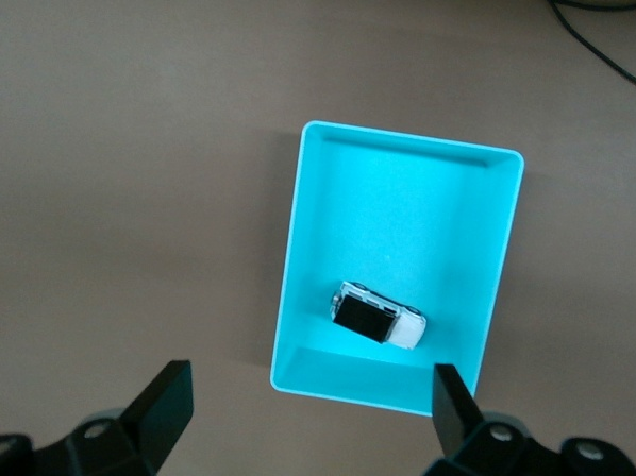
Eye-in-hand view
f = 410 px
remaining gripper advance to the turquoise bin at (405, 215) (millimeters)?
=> Around 333 mm
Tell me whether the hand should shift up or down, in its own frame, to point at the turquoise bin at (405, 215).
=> Up
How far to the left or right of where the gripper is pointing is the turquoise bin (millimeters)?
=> 89 mm right
